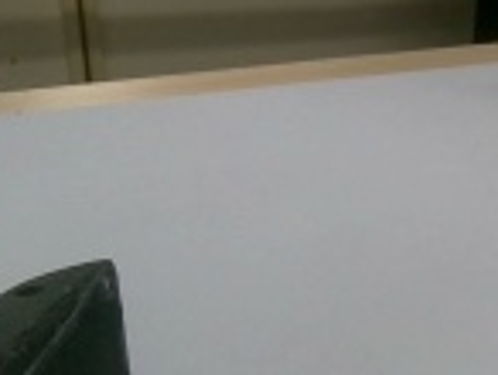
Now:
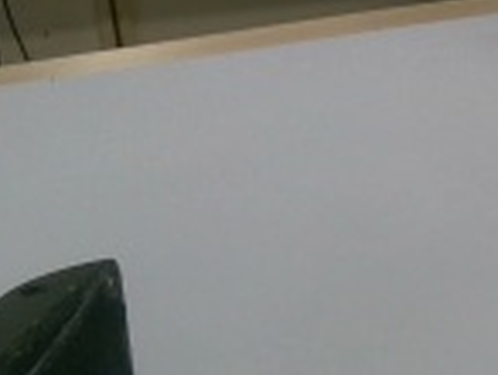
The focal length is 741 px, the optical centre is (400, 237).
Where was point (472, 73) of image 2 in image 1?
[439, 124]
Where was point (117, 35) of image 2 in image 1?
[87, 68]
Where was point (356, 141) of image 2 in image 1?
[323, 188]
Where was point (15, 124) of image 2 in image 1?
out of view
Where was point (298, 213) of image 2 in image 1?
[263, 257]
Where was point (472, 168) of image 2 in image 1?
[436, 219]
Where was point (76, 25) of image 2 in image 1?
[45, 54]
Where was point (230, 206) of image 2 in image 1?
[195, 248]
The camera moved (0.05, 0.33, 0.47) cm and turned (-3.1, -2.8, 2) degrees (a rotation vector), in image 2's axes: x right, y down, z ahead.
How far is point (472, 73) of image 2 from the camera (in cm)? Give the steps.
Same point in image 1: (439, 124)
Lens distortion: small
Corrected for the turn = (439, 124) rotated by (3.1, 2.8, -2) degrees = (471, 80)
Parallax in y = 80 - 73 = 7 px, too small to triangulate
Depth ≈ 42.7 cm
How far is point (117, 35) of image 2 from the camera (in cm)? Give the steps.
Same point in image 1: (87, 68)
Lens distortion: small
Corrected for the turn = (87, 68) rotated by (3.1, 2.8, -2) degrees = (119, 39)
Parallax in y = 39 - 35 = 4 px, too small to triangulate
Depth ≈ 146.4 cm
